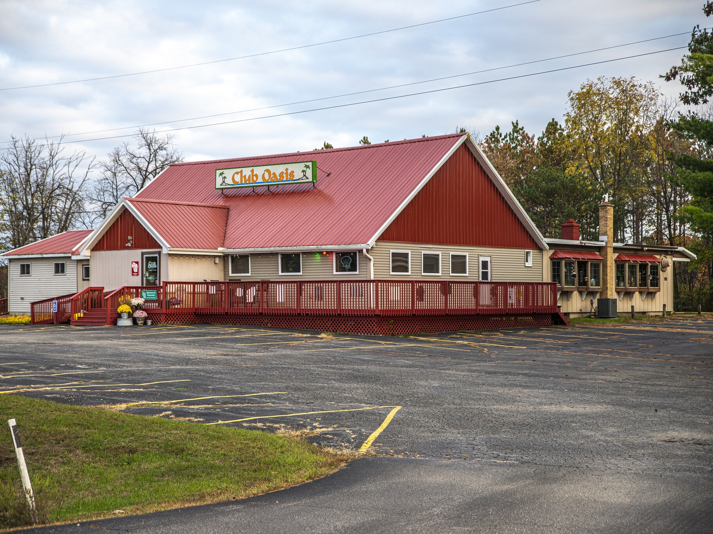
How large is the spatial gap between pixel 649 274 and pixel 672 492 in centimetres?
3662

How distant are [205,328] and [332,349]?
819 cm

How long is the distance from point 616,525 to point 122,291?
27.3m

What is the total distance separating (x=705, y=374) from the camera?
16.9 m

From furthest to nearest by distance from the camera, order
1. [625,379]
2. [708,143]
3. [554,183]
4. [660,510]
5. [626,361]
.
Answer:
[554,183] > [708,143] > [626,361] > [625,379] > [660,510]

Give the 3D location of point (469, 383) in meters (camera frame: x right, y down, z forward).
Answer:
(2.27, 2.34, 15.16)

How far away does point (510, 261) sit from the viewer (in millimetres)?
35935

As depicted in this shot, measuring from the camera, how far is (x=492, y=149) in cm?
6467

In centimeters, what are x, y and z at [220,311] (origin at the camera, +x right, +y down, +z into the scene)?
(-554, 182, 3074)

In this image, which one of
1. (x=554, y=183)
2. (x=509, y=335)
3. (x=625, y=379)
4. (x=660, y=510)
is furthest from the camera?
(x=554, y=183)

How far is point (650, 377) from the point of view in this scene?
53.3 feet

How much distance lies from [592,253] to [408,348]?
19.5m

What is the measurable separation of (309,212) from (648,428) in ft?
78.8

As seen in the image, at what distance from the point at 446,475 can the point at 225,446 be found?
8.99ft

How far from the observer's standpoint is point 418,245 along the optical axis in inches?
1244

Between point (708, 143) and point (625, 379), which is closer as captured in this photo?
point (625, 379)

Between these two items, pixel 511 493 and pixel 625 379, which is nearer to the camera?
pixel 511 493

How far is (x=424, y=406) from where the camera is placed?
12497 mm

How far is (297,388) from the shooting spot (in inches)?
563

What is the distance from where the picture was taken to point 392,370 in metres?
17.3

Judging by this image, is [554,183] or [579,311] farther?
[554,183]

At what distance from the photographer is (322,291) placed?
2834 cm

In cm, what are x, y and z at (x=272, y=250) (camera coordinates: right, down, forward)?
(-350, -68, 3156)
